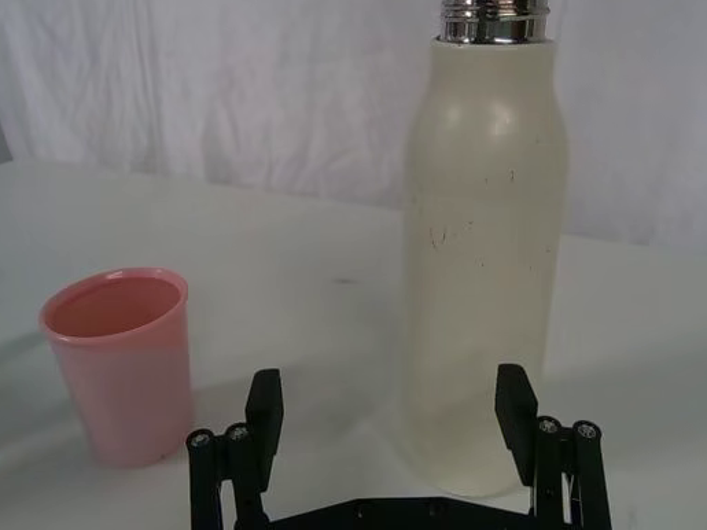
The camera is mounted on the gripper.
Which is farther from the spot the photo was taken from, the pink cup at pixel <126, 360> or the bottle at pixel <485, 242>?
pink cup
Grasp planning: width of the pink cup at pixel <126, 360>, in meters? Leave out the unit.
0.059
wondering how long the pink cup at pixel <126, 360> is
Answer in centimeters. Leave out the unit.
9.9
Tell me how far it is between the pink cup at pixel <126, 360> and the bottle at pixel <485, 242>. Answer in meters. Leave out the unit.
0.167
